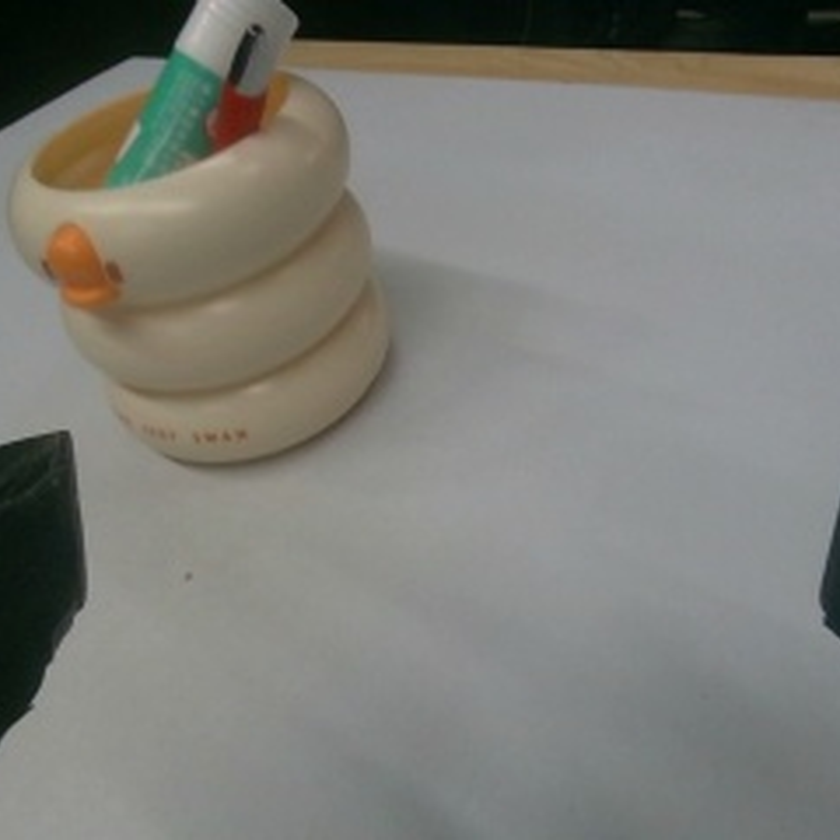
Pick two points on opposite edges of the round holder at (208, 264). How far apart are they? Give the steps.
Actual size: about 9.1 cm
Opposite edges: (60, 305), (368, 237)
Size in pixels = sqrt((368 - 60)^2 + (305 - 237)^2) = 315 px
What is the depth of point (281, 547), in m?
0.227
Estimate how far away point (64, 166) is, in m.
0.237
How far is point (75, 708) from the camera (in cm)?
20.2
